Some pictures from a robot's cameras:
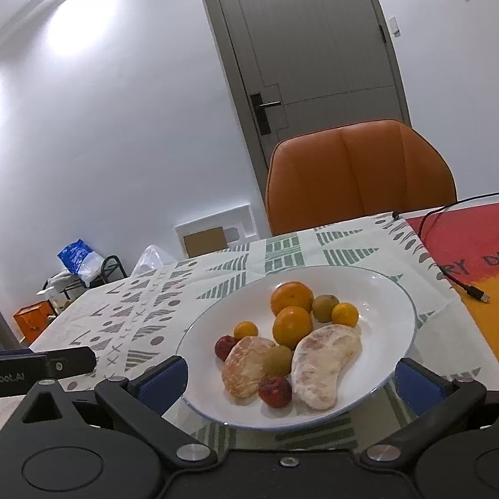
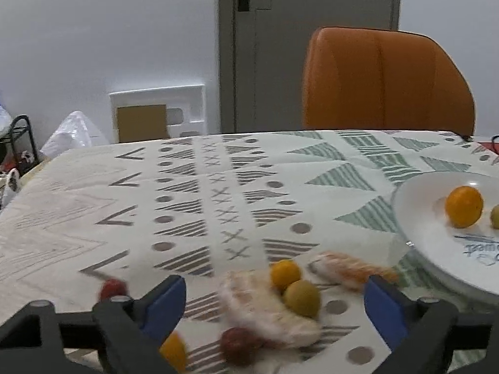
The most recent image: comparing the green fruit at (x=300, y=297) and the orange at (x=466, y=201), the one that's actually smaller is the green fruit.
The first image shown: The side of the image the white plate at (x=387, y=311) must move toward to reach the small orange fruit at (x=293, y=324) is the left.
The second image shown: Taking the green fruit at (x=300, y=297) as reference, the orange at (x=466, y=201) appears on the right side in the photo.
